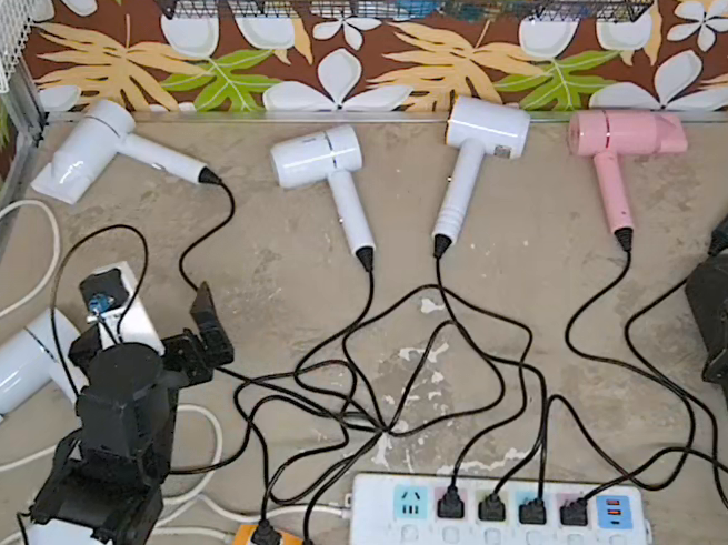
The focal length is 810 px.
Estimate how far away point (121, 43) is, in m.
1.17
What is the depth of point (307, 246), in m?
1.09
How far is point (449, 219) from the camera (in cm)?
108.9
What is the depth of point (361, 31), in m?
1.16
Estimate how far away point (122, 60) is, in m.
1.19
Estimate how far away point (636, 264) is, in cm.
106.6
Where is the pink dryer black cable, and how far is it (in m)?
(532, 512), 0.814 m
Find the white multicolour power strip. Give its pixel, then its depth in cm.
(391, 513), 83.8 cm
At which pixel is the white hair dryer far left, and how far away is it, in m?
(102, 134), 1.142 m
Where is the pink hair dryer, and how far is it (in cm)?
(607, 135), 113.5 cm
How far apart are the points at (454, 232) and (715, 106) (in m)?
0.50
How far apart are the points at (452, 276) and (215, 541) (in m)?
0.43
